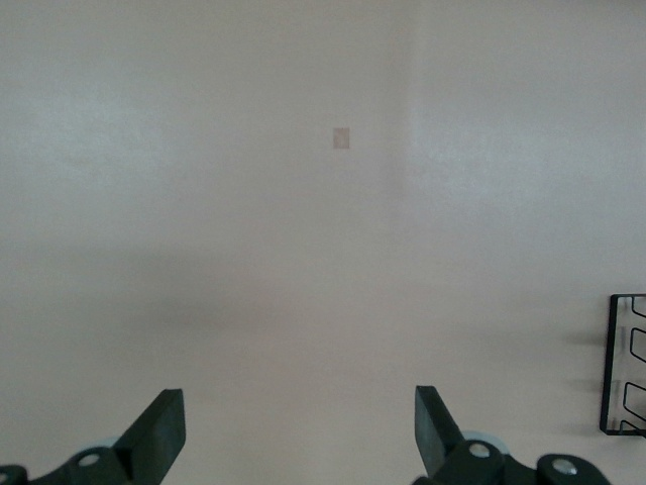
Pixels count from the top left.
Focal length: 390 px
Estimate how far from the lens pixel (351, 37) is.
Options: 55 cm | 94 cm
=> 55 cm
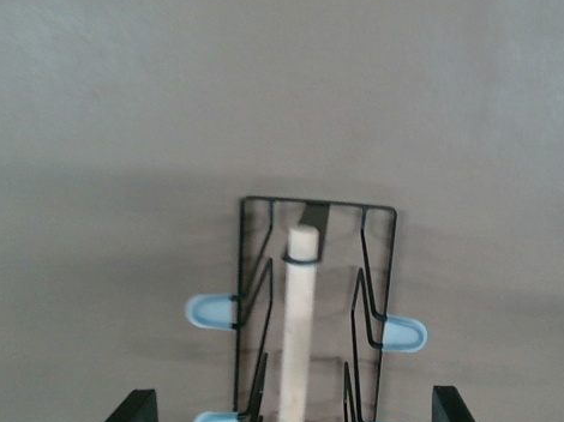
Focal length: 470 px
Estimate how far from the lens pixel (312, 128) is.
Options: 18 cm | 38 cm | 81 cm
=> 38 cm
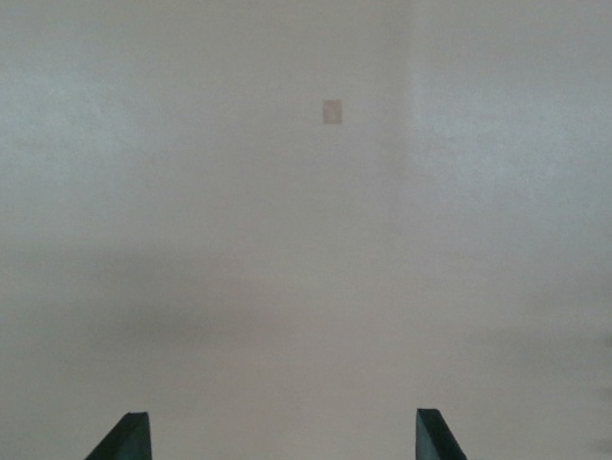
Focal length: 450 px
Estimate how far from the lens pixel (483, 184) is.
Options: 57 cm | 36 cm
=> 57 cm
